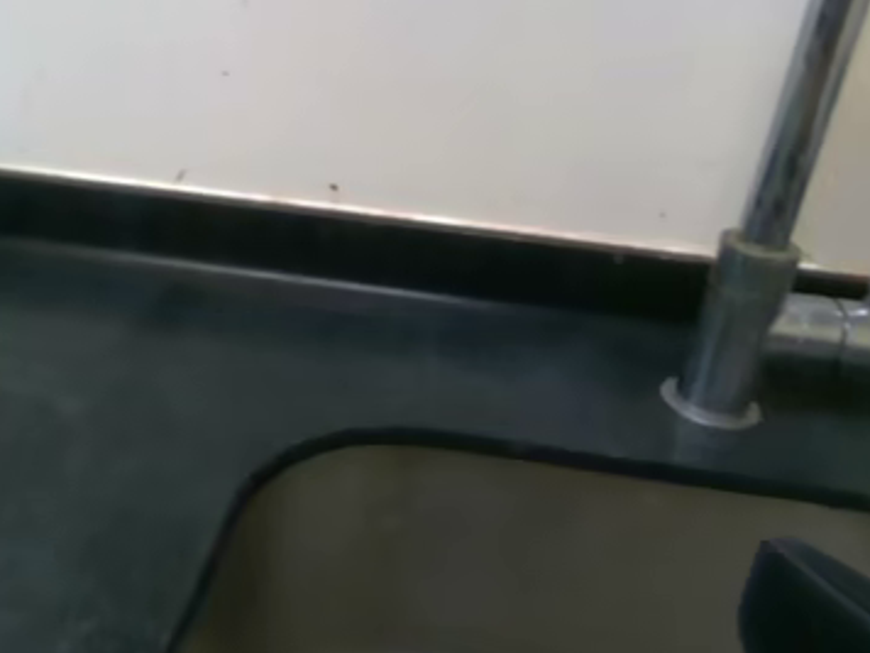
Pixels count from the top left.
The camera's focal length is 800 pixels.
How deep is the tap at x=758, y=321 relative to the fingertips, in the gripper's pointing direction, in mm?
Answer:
259 millimetres.
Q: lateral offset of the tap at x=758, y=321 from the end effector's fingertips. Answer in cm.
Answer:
Right 18.9 centimetres.
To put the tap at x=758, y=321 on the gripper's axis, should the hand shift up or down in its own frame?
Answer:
Down.
